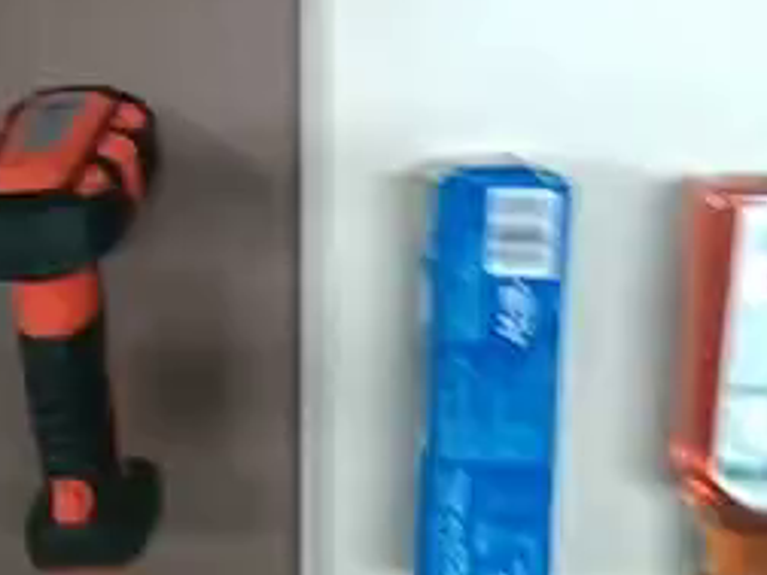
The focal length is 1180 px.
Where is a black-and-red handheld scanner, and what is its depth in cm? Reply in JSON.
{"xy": [53, 184], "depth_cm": 43.5}
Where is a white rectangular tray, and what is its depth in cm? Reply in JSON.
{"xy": [622, 41], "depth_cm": 48.9}
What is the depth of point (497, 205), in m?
0.45
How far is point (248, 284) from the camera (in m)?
0.52
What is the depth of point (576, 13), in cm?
48.9
